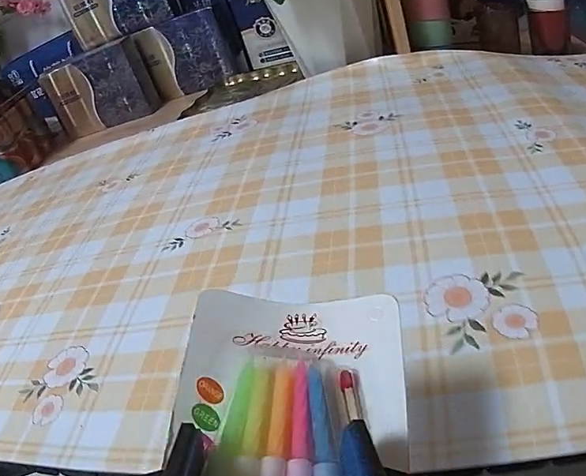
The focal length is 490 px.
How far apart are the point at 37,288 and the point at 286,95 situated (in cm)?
41.9

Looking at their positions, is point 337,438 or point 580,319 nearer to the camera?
point 337,438

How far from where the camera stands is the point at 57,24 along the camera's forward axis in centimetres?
102.0

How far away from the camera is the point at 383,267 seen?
1.022 feet

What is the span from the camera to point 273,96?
2.217ft

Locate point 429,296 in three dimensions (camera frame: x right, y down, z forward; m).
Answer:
(0.081, 0.033, 0.280)

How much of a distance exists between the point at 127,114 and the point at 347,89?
501 millimetres

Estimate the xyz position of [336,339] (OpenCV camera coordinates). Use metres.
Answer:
(0.014, 0.031, 0.148)

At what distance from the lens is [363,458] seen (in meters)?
0.10

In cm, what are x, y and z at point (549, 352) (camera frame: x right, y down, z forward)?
(13.5, 5.5, 22.4)

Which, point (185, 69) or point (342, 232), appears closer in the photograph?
point (342, 232)

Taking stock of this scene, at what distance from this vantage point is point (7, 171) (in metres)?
0.84

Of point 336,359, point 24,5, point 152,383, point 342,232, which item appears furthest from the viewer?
point 24,5

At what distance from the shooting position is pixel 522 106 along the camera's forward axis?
465 millimetres

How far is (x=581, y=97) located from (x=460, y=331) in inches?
15.29

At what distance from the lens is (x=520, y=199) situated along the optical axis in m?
0.34

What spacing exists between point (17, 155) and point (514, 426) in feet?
3.17

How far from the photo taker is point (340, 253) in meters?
0.34

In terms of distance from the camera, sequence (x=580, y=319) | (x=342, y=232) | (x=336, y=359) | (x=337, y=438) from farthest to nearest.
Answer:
(x=342, y=232) > (x=580, y=319) > (x=336, y=359) > (x=337, y=438)

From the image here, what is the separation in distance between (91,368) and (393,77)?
1.705 feet

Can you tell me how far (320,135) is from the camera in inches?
20.15

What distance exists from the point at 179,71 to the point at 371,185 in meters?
0.66

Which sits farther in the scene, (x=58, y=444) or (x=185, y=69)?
(x=185, y=69)
